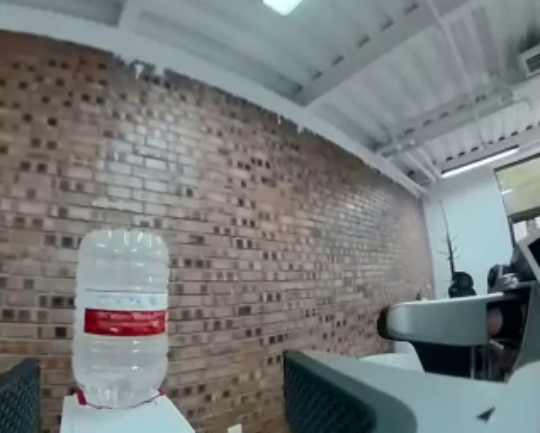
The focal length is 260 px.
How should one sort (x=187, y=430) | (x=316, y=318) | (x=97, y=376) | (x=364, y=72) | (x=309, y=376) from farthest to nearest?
(x=364, y=72) > (x=316, y=318) > (x=187, y=430) > (x=97, y=376) > (x=309, y=376)

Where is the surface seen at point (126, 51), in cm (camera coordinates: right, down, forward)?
(-74.6, -99.2, 118.6)

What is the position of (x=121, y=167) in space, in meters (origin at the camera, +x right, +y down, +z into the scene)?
(-0.653, -0.238, 1.013)

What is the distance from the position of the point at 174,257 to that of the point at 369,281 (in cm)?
197.2

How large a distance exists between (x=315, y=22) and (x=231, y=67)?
0.737 meters

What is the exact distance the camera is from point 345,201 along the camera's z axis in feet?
8.052

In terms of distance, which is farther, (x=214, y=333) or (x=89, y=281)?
(x=214, y=333)

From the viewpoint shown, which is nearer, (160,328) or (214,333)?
(160,328)

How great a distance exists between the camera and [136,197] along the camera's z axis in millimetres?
1036

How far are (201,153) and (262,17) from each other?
1.157m

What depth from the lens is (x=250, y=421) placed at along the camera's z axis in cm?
119.4

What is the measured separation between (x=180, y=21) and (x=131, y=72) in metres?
0.653

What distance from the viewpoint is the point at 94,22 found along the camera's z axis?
107.4 cm

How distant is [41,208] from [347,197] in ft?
7.800

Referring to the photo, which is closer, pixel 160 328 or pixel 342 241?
pixel 160 328

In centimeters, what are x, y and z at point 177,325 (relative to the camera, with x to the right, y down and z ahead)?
(-38.8, 49.4, 103.6)

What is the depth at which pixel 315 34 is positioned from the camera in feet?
6.134

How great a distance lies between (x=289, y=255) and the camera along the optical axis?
169.4 cm

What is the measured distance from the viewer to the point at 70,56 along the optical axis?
0.929m

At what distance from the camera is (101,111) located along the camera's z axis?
3.273ft

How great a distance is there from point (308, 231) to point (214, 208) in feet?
2.633

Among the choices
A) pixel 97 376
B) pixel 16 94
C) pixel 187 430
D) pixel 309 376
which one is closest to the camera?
pixel 309 376

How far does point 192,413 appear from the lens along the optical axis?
974mm
